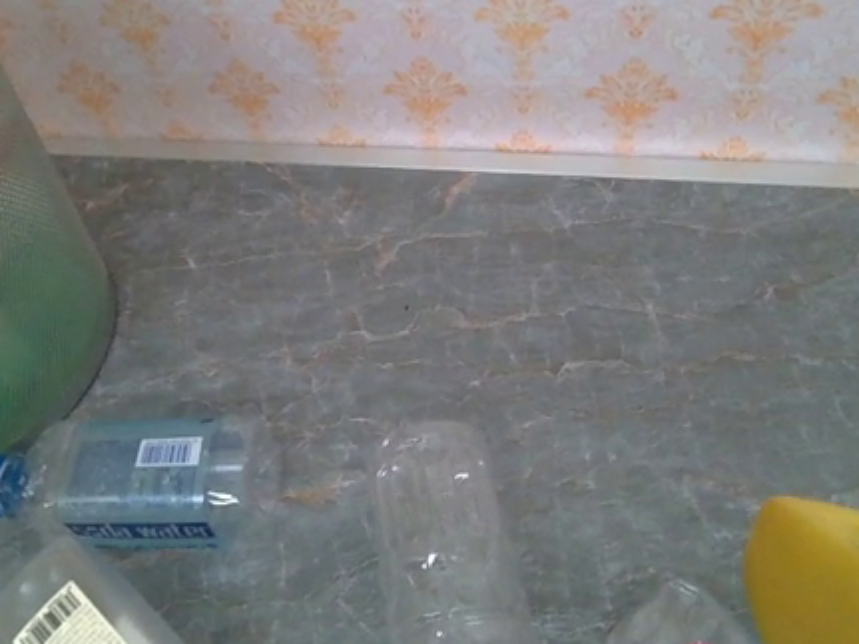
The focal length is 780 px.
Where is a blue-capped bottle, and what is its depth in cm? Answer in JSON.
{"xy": [128, 485], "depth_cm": 37.5}
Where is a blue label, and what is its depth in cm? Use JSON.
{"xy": [100, 535], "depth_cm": 38.7}
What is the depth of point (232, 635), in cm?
37.6
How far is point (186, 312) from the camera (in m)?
0.515
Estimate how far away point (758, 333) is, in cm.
43.1
